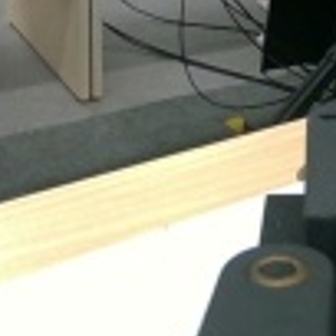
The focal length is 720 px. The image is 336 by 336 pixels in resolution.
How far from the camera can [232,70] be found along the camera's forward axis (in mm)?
2057

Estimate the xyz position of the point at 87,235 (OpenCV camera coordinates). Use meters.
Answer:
(-0.049, 0.043, 0.498)

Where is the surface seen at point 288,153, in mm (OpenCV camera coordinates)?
(99, -12, 583)

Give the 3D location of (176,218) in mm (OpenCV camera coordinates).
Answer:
(8, 35, 514)

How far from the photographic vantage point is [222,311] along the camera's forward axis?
6.7cm

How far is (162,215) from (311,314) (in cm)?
45.1

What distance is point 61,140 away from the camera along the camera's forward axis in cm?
178.1

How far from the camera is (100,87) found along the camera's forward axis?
1.922 m

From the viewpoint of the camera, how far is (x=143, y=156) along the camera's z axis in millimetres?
1732

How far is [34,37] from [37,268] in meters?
1.706

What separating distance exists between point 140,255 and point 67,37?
1.493m

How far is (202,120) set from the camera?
186.4 centimetres

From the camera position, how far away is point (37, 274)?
444mm

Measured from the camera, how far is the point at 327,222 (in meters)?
0.078

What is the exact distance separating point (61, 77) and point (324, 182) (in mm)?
1975

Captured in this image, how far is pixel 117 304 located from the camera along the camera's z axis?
0.425 m

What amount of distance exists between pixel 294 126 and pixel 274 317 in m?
0.565
